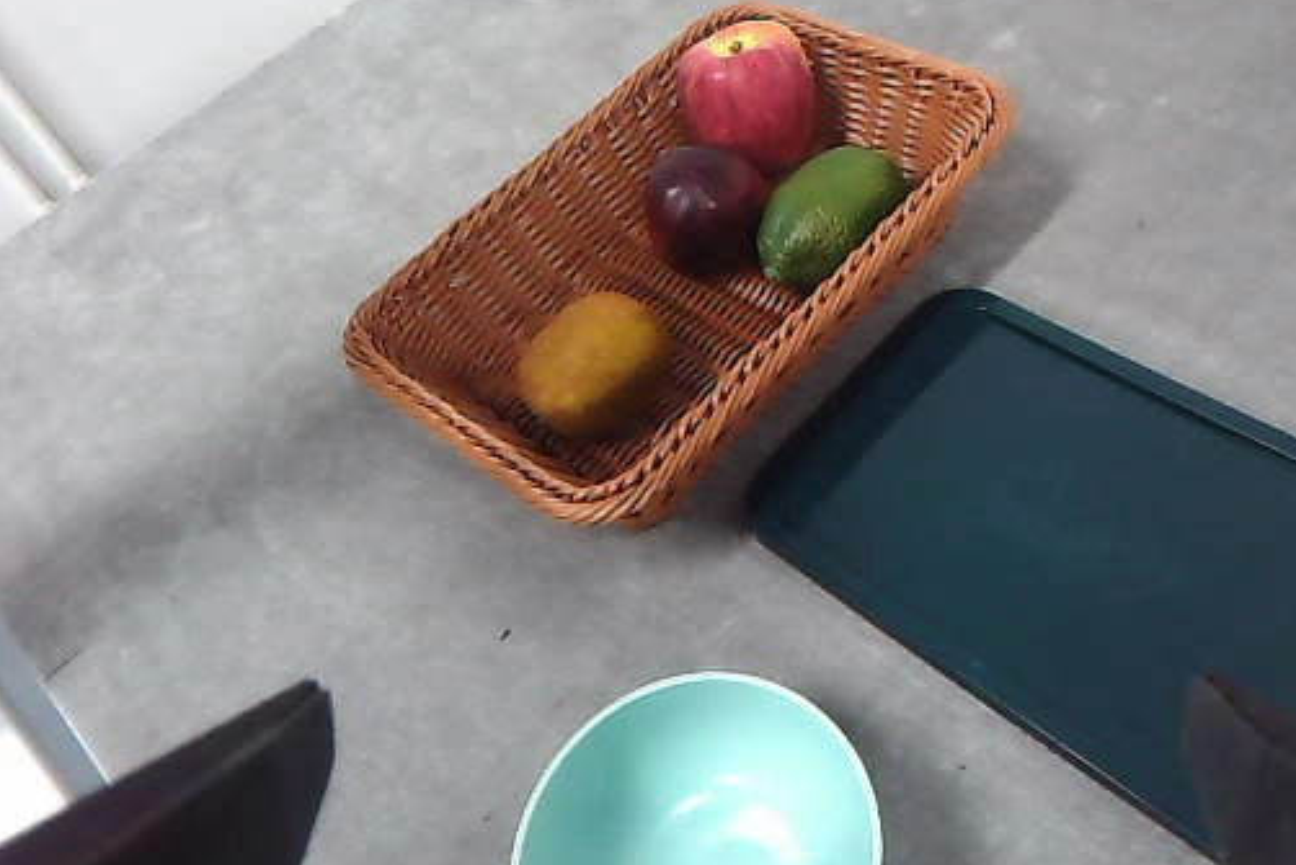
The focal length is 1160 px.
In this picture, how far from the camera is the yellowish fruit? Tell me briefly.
The camera is 19.8 inches from the yellowish fruit.
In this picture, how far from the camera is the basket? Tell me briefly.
The camera is 22.6 inches from the basket.
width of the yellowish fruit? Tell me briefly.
Somewhere near 2.4 inches.
